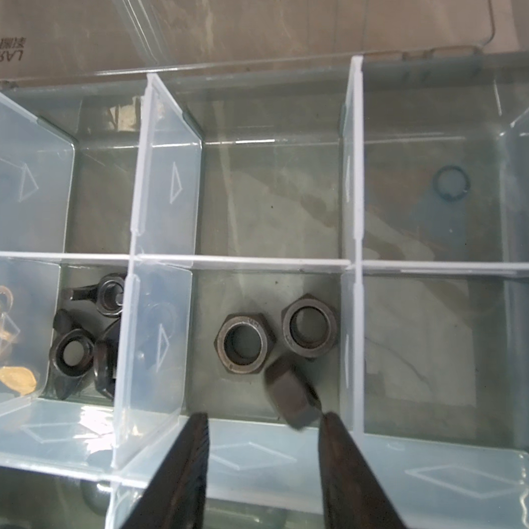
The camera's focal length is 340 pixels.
Input: With y growing downward, would a filter keeping objects whose y is greater than the y of the box lid keep the blurred black nut seen at 292,396?
Output: yes
Input: Suppose the image is mirrored top-to-bottom; is the blurred black nut seen at 292,396 then positioned higher in it than the box lid?
Output: yes
